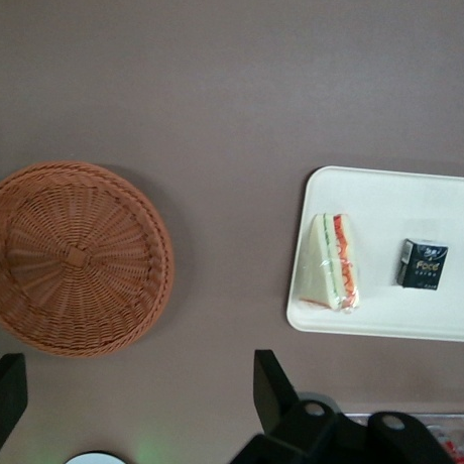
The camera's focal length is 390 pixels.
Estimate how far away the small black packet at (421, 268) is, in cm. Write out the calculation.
Physical size ≈ 7.2 cm
Opposite edges: (419, 288), (426, 242)
Apparent size = sqrt((426 - 419)^2 + (288 - 242)^2) = 47 px
Distance from the camera = focal length * physical size / apparent size = 390 * 7.2 / 47 = 59.7 cm
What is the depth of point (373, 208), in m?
0.588
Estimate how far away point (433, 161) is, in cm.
57.1
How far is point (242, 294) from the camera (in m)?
0.624
